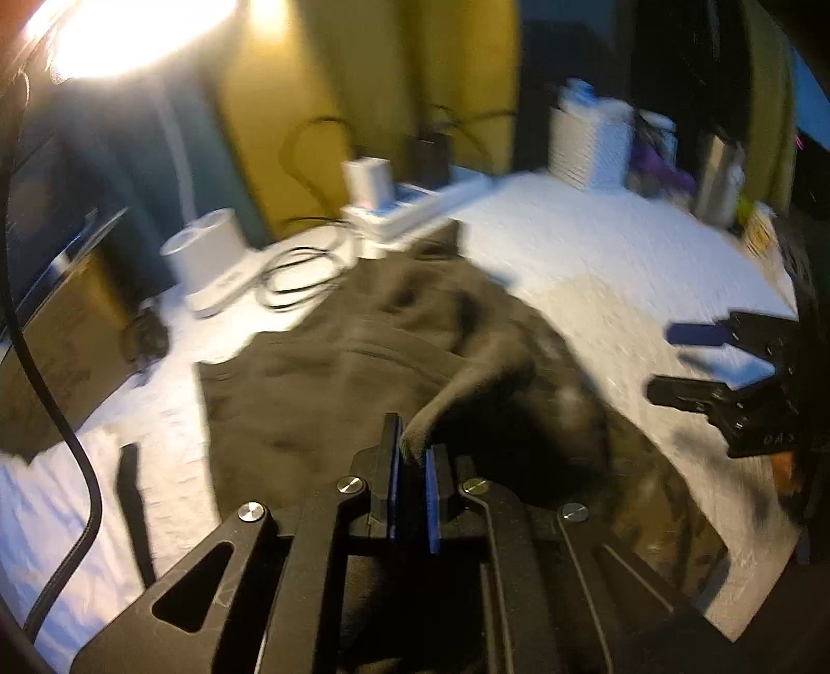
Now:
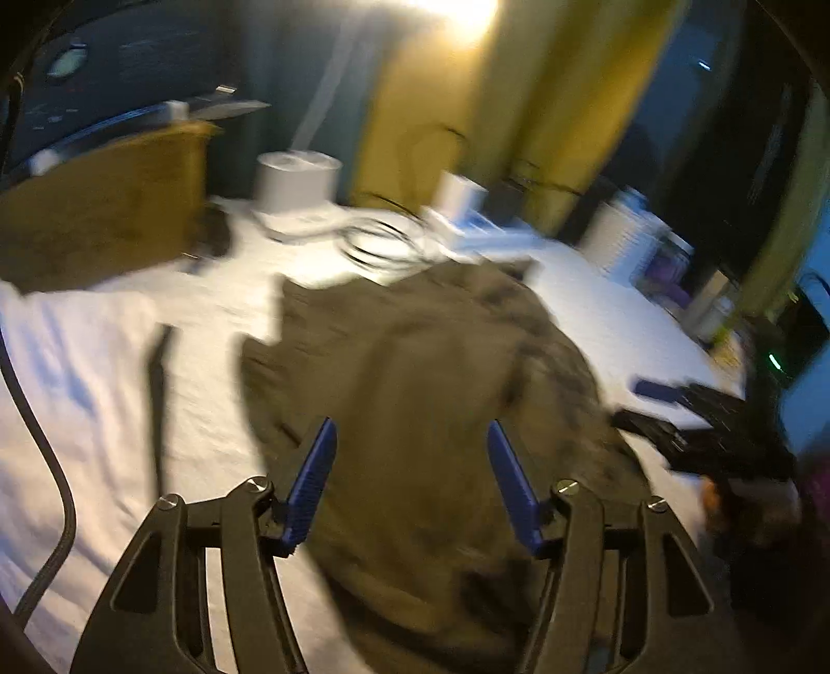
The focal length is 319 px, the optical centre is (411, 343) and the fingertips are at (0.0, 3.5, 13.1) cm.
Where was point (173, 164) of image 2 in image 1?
[79, 306]
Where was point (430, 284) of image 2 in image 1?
[339, 305]
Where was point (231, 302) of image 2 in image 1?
[169, 402]
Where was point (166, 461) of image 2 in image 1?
[152, 561]
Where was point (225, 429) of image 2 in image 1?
[184, 526]
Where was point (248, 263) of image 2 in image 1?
[181, 354]
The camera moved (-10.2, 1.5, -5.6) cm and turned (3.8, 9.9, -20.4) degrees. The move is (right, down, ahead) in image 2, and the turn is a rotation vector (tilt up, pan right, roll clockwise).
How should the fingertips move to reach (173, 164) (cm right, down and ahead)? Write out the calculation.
Match in image 1: (79, 306)
Lens distortion: too large to triangulate
Depth by eye ~ 17.4 cm
Right of the camera ~ -19.6 cm
Down from the camera ~ -14.7 cm
From the fingertips = (right, down, depth) - fingertips = (-19.6, -14.7, 17.4) - (0.0, 3.5, 13.1) = (-19.6, -18.2, 4.3) cm
Between the fingers? no
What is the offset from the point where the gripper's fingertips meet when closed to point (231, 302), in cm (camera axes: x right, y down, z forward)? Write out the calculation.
Match in image 1: (169, 402)
Lens distortion: too large to triangulate
Depth by eye ~ 23.1 cm
Right of the camera ~ -14.9 cm
Down from the camera ~ -3.3 cm
From the fingertips = (right, down, depth) - fingertips = (-14.9, -3.3, 23.1) - (0.0, 3.5, 13.1) = (-14.9, -6.8, 10.0) cm
Between the fingers? no
